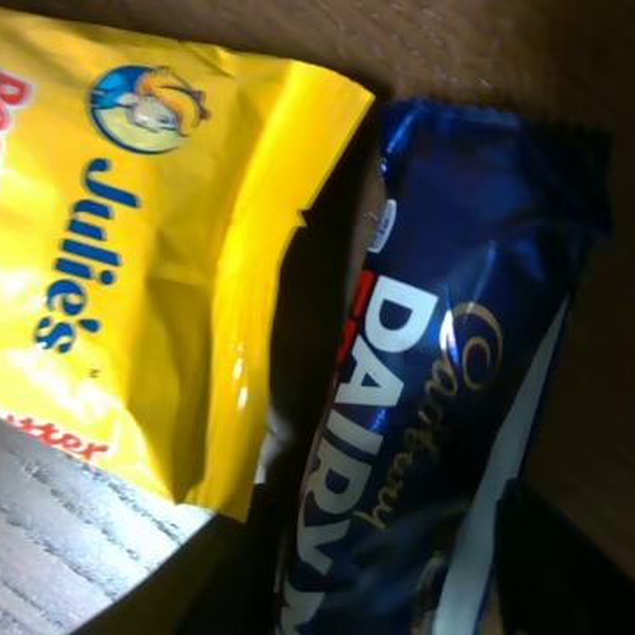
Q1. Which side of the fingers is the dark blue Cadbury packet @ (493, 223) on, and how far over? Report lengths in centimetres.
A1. right: 1.4 centimetres

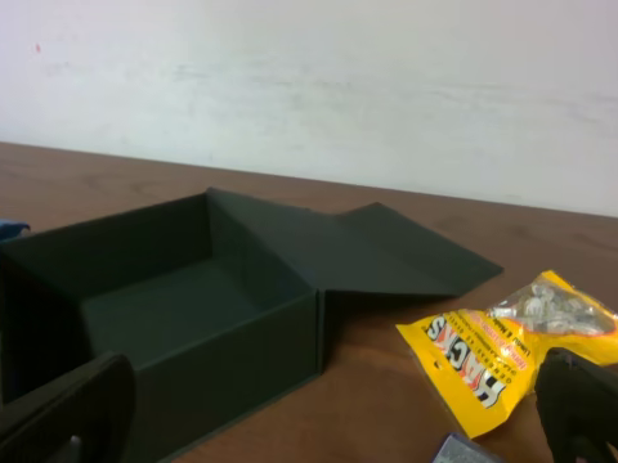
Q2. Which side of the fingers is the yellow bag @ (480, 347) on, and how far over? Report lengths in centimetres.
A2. right: 10.3 centimetres

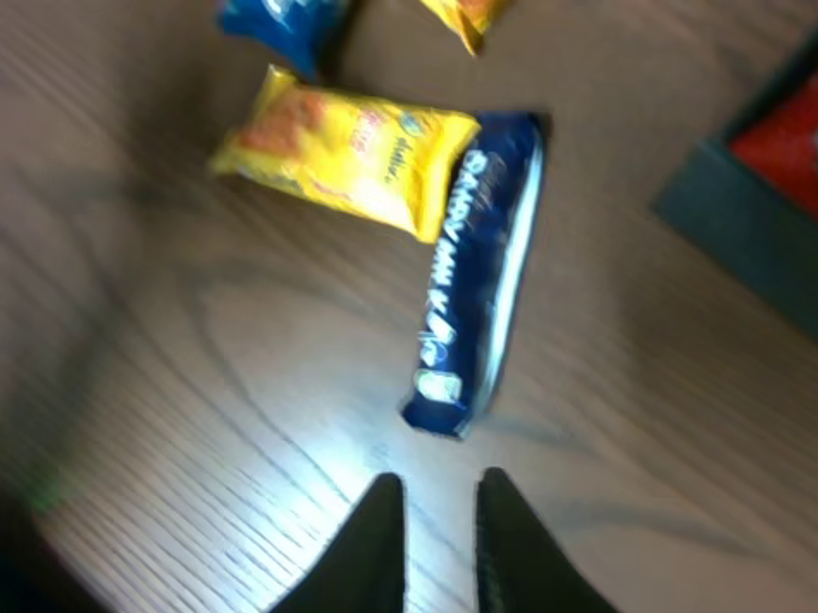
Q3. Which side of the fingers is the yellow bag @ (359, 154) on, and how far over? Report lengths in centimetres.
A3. left: 3.7 centimetres

